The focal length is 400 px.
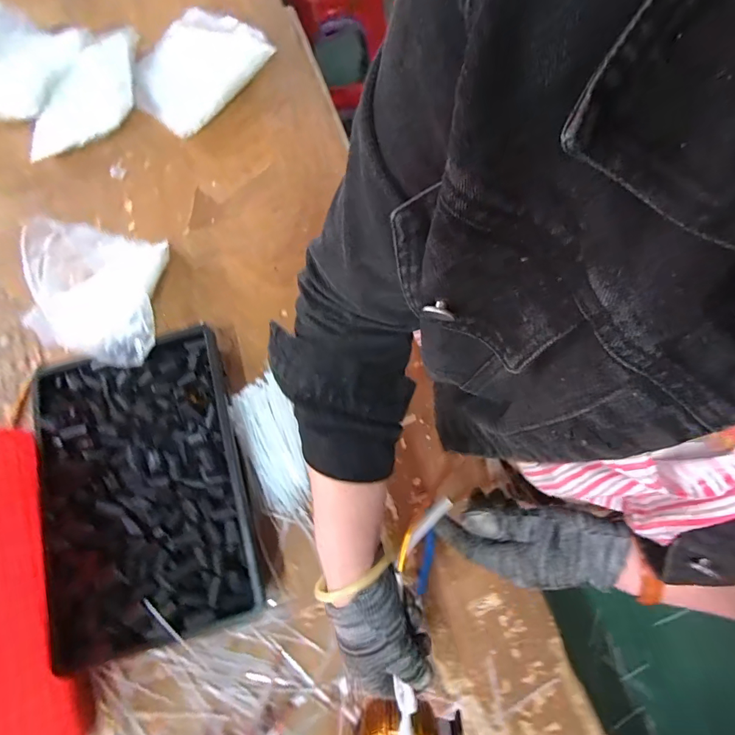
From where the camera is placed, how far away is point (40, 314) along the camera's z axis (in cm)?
47.3

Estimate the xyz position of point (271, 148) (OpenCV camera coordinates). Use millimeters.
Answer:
(-165, -374, 692)

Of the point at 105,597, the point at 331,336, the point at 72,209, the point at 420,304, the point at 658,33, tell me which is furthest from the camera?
the point at 72,209

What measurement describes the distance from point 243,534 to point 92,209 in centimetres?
60.1

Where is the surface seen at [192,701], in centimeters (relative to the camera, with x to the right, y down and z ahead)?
(-21.2, 40.6, 49.1)

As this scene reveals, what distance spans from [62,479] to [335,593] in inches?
15.24

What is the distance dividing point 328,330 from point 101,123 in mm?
706

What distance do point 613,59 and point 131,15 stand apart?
1.203 metres

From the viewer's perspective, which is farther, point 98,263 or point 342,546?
point 98,263

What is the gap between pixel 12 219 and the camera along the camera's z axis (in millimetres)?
676

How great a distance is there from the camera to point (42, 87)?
0.698 metres

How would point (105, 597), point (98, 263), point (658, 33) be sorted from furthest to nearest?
point (98, 263) → point (105, 597) → point (658, 33)

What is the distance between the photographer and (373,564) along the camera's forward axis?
314 millimetres

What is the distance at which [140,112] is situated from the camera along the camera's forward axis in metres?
0.690

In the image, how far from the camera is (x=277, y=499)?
1.777 feet

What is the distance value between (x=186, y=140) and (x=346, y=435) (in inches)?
25.76

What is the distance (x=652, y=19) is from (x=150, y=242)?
68.9 cm

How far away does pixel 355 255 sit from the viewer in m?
0.247

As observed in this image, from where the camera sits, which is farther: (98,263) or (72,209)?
(72,209)

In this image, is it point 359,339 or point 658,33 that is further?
point 359,339

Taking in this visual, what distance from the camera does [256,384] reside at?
57.0cm

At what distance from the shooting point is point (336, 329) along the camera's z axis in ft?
0.950

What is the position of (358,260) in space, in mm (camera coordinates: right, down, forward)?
(-6, -66, 248)
